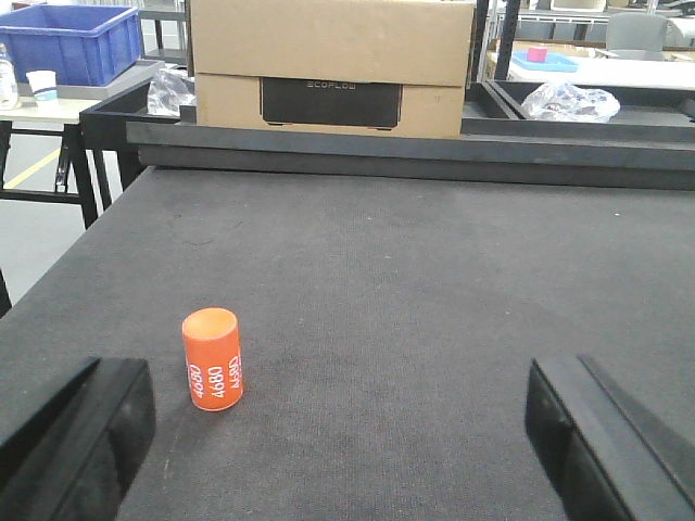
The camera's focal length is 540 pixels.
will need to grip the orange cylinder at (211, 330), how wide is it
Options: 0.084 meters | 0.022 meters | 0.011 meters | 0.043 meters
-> 0.043 meters
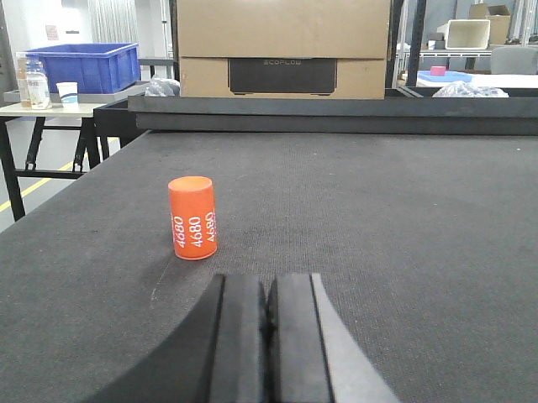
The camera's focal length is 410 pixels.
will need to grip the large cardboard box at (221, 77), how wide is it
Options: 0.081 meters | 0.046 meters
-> 0.081 meters
